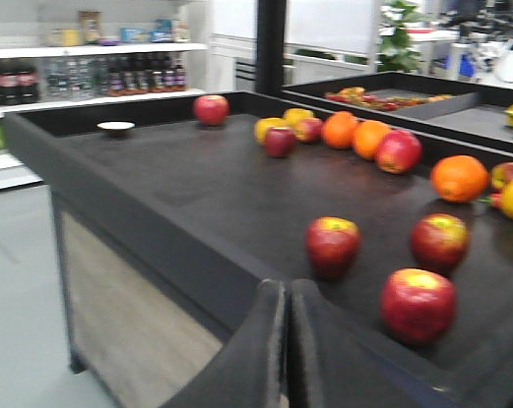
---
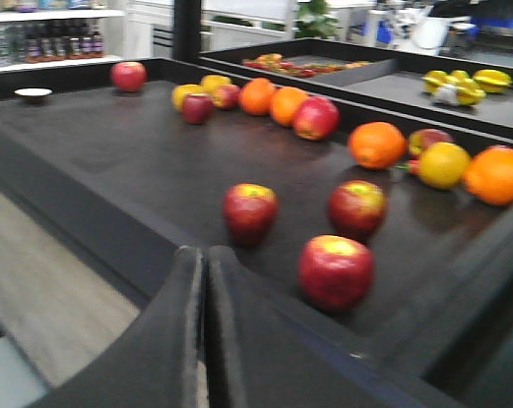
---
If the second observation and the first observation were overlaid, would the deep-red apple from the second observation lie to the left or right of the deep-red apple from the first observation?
left
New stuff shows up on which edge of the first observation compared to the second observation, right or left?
left
